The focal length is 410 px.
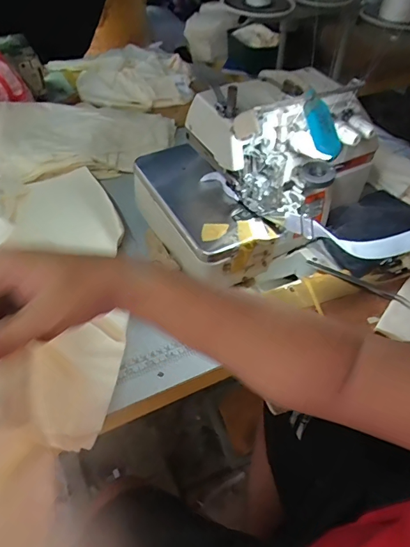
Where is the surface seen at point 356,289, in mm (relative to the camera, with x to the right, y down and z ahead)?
(208, 21, 558)

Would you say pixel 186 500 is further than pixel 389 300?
Yes

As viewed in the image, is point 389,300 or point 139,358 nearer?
point 139,358

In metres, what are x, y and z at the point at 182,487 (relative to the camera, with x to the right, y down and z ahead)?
(-0.056, 0.541, 1.028)

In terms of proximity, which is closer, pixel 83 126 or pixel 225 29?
pixel 83 126

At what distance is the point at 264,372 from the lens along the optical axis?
1.180ft

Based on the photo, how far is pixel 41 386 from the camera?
0.395 m

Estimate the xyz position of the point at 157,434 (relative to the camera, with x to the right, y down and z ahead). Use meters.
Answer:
(-0.122, 0.412, 1.042)

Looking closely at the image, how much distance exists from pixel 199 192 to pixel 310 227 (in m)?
0.171

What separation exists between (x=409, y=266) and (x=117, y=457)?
818 mm

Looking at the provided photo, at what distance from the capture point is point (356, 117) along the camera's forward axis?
1.706ft

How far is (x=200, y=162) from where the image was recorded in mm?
567

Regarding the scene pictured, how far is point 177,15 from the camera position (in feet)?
6.953

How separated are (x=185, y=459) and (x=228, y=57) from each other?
1.114 m

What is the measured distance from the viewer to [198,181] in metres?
0.566

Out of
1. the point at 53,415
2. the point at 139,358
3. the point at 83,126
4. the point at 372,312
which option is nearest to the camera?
the point at 53,415

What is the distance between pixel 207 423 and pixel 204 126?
0.796 meters

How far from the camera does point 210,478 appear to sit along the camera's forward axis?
1.049 m

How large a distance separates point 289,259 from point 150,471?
70.8 cm

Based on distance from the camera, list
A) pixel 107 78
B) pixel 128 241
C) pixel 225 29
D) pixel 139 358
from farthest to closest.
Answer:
pixel 225 29 → pixel 107 78 → pixel 128 241 → pixel 139 358

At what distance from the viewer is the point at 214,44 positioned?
3.810 feet

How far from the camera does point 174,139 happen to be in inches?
32.88

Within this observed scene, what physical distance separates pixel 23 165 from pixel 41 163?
0.030 meters
